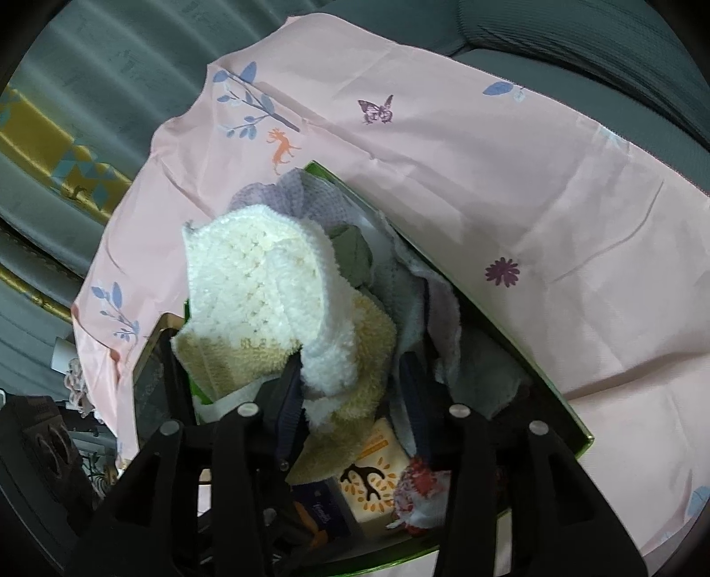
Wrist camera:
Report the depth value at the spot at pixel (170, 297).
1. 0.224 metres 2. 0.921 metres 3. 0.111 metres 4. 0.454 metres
4. 0.454 metres
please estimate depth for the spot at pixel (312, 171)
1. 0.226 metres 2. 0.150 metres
1. 0.226 metres
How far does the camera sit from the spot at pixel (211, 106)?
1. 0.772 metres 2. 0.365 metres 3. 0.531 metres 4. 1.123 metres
2. 0.365 metres
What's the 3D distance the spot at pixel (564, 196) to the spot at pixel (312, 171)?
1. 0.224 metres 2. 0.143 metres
1. 0.224 metres
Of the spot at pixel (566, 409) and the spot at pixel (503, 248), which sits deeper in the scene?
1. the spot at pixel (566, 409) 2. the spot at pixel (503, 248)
2. the spot at pixel (503, 248)
